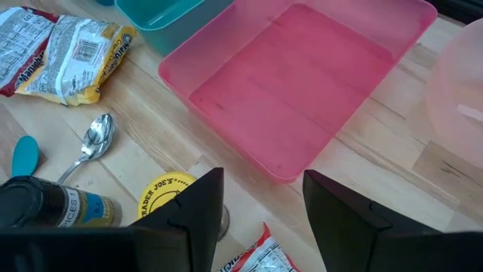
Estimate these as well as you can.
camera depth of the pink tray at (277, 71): 32.4 cm.
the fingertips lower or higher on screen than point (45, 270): Higher.
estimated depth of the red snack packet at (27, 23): 34.8 cm.
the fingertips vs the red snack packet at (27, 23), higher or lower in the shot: Lower.
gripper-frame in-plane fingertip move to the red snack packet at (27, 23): Left 31.8 cm, up 8.5 cm.
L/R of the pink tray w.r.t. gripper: Right.
